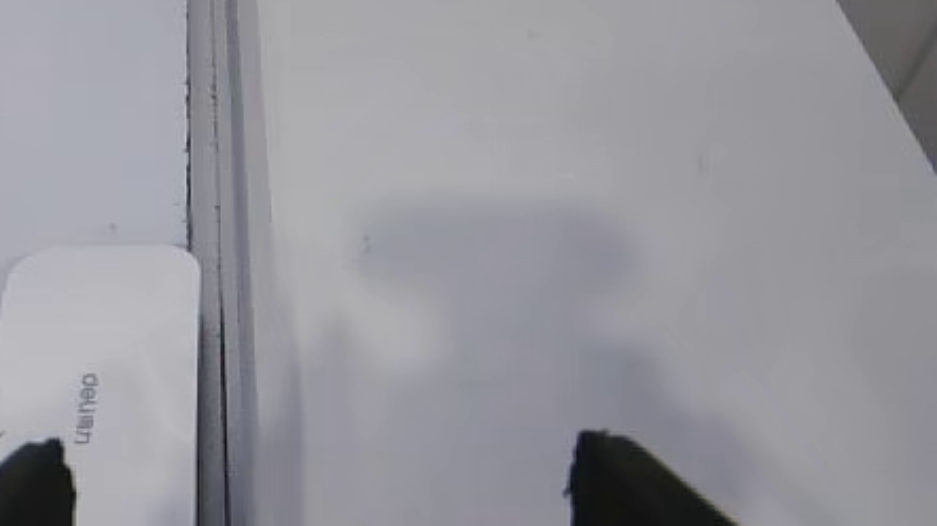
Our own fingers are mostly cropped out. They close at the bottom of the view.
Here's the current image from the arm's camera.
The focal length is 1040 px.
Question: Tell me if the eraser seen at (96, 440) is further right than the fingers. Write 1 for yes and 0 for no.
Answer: 0

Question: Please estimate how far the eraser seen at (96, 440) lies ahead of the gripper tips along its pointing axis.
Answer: 147 mm or so.

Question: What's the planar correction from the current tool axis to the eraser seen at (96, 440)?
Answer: Move 59 mm left and 85 mm down.

